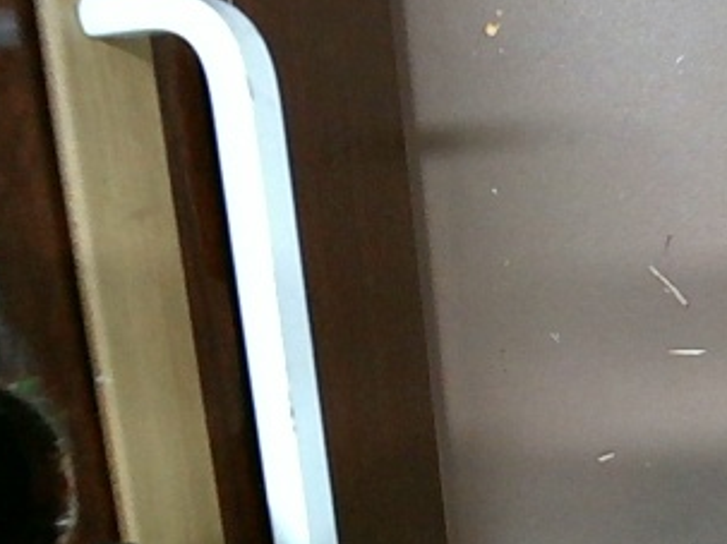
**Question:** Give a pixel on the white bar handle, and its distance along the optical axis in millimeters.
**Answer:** [265, 355], 174 mm

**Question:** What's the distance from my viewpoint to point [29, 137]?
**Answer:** 163 mm

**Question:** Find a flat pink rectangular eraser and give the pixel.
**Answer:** Flat pink rectangular eraser not found

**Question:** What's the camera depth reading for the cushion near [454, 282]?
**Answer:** Not in frame

